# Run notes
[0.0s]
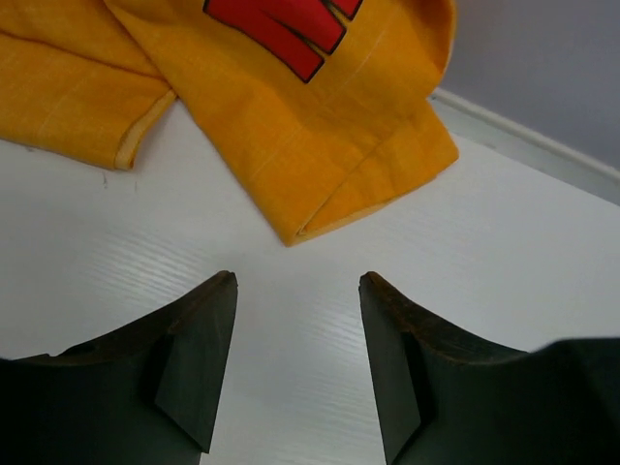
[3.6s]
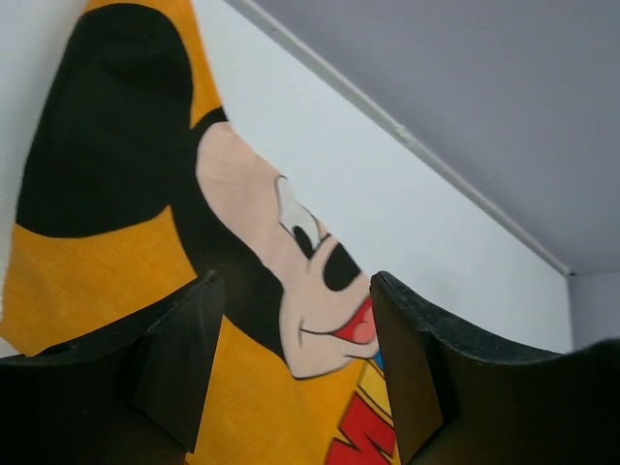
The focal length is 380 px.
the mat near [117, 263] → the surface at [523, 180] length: 54.6 cm
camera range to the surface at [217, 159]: 31.1 cm
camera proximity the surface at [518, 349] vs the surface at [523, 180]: the surface at [518, 349]
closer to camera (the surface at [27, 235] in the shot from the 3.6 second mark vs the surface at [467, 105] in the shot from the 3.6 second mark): the surface at [27, 235] in the shot from the 3.6 second mark
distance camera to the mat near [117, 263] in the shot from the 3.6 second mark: 24.7 cm
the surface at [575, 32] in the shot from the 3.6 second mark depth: 35.1 cm
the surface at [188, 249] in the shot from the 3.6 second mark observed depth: 27.7 cm
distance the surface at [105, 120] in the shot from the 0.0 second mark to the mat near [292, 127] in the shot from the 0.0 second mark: 11.7 cm
